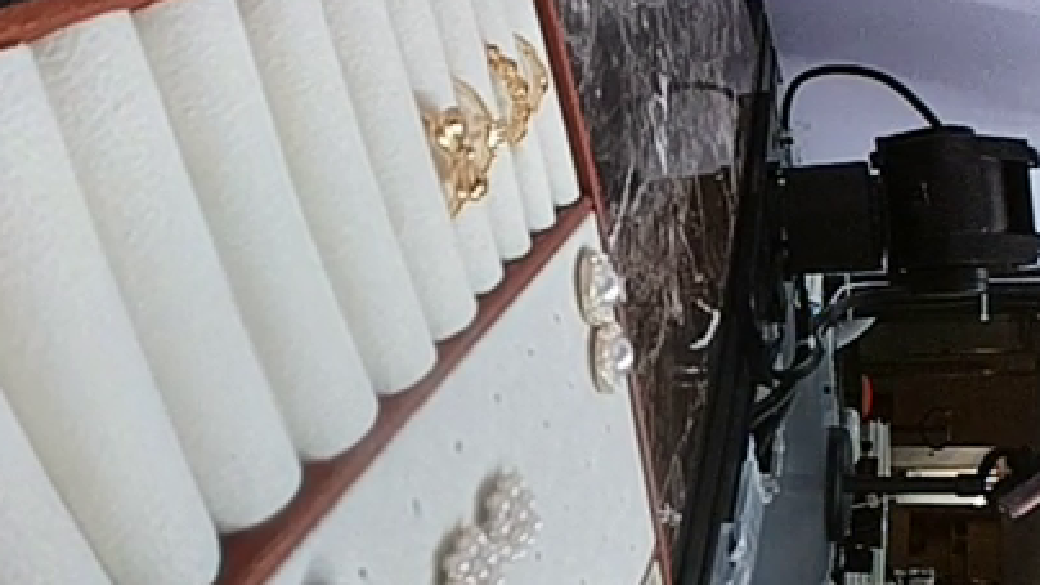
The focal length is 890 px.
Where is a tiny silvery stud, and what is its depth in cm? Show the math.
Position in the image: (608, 344)
Edge pixels: (608, 326), (617, 387)
Apparent size = sqrt((617 - 608)**2 + (387 - 326)**2) = 62 px
Real size ~ 1.3 cm
Depth = focal length * real size / apparent size = 890 * 1.3 / 62 = 18.7 cm
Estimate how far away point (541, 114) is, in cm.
16.1
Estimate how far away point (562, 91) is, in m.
0.169
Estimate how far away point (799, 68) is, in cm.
59.7
